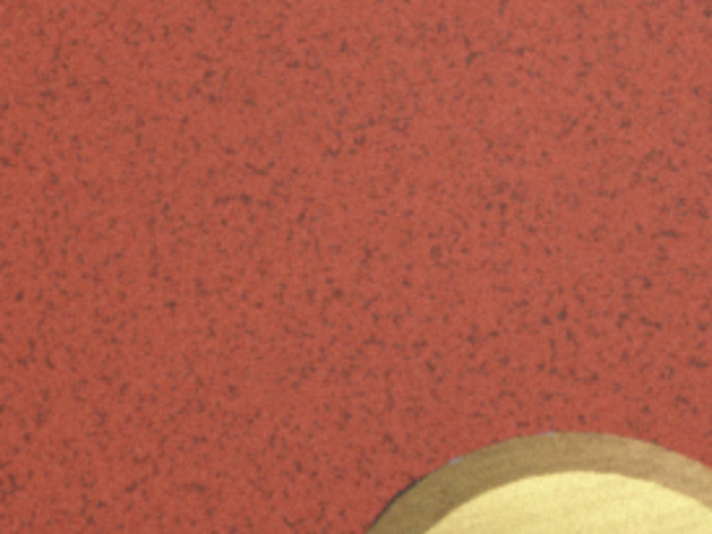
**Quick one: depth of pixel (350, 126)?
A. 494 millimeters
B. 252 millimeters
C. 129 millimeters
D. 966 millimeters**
B

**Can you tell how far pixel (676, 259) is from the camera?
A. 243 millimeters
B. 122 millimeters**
A

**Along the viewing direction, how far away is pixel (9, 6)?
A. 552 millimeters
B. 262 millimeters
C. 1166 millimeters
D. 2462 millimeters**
B

